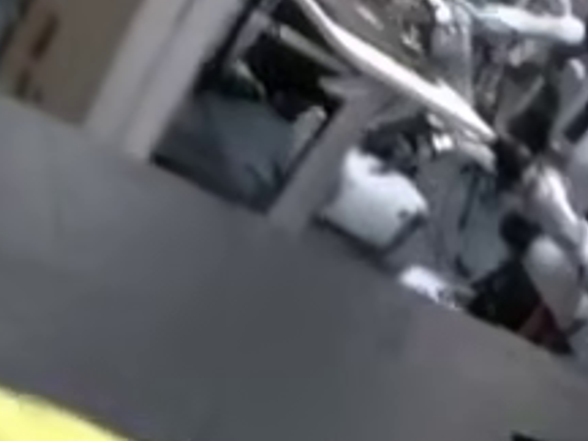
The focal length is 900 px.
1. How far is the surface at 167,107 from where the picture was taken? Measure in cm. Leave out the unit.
129.6
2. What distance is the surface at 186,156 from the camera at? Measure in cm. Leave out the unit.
289.8
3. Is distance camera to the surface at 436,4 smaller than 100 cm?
No.
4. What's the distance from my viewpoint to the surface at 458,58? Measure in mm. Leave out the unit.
2982
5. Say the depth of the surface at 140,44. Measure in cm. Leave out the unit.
122.6
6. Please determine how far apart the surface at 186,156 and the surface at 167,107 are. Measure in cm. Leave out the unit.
161.1
